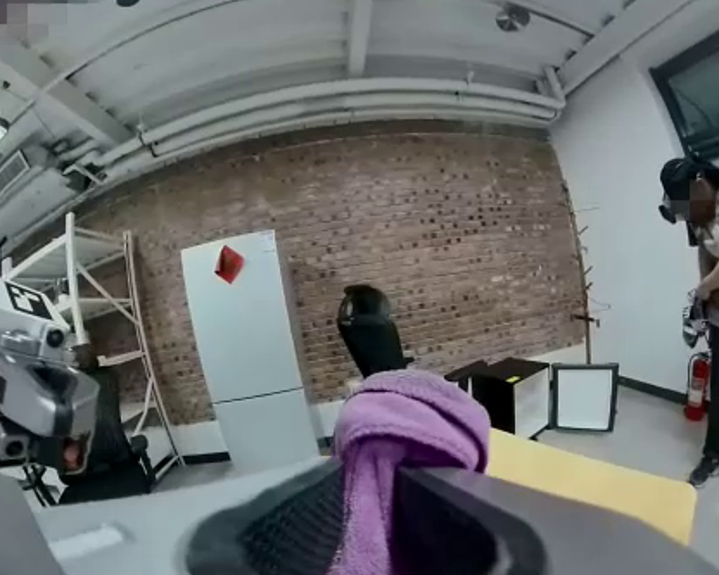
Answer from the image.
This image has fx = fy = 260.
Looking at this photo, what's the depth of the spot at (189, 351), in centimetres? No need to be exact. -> 176
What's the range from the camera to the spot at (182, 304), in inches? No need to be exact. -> 70
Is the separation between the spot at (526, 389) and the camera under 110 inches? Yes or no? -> Yes.
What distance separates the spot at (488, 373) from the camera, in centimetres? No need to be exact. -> 142
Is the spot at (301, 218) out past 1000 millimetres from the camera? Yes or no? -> Yes.
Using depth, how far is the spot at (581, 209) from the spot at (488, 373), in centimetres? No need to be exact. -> 185
